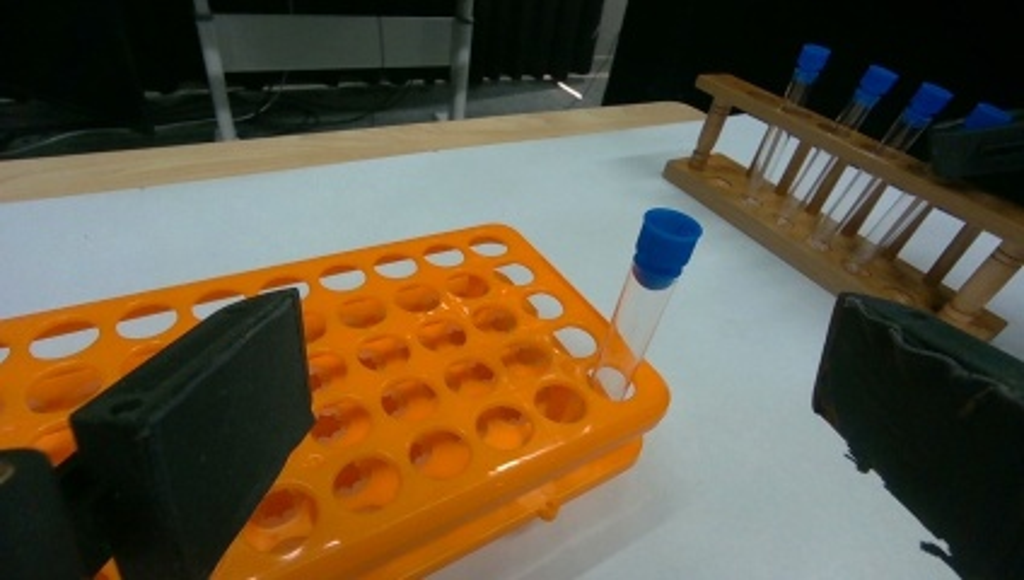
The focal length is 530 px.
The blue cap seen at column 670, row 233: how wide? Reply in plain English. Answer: 1.5 centimetres or so.
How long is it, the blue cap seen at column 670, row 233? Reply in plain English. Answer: 2.2 centimetres.
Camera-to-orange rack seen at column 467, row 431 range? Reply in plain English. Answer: The depth is 16.2 centimetres.
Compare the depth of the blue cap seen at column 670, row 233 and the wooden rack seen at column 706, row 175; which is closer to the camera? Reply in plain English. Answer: The blue cap sits closer.
